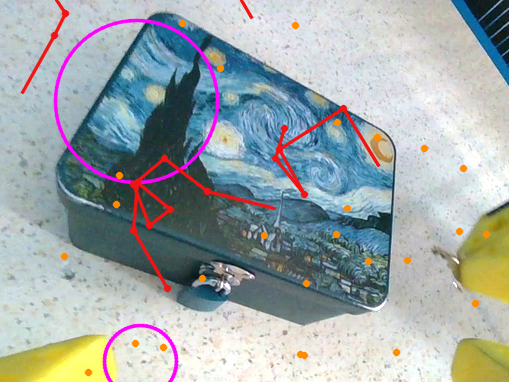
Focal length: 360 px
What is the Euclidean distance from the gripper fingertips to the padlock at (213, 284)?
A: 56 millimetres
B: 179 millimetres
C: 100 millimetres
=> C
